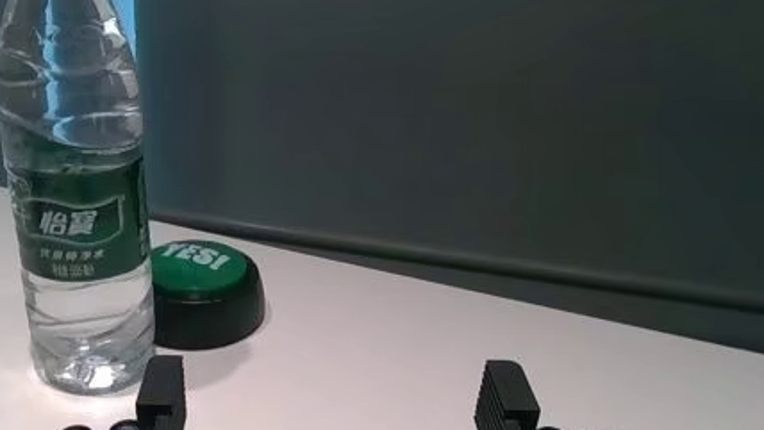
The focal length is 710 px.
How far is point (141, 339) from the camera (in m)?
0.366
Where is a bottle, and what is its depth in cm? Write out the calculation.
Pixel: (70, 115)
Opposite edges: (2, 148), (141, 136)
Size in pixels = √((141 - 2)² + (148 - 136)²) = 140 px
True size ≈ 6.0 cm
Depth = focal length · true size / size in pixels = 710 · 6.0 / 140 = 30.4 cm
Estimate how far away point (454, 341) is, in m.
0.428
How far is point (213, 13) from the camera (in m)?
0.941
